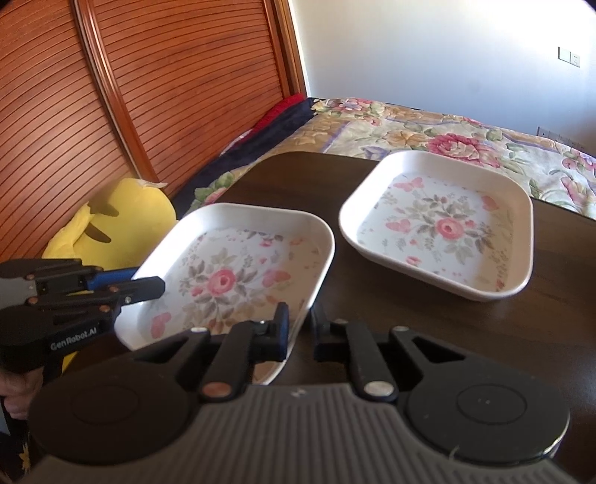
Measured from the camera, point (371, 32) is 140.1 centimeters away.
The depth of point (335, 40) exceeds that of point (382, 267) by 137.8 centimeters.
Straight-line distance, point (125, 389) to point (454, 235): 21.5 centimeters.
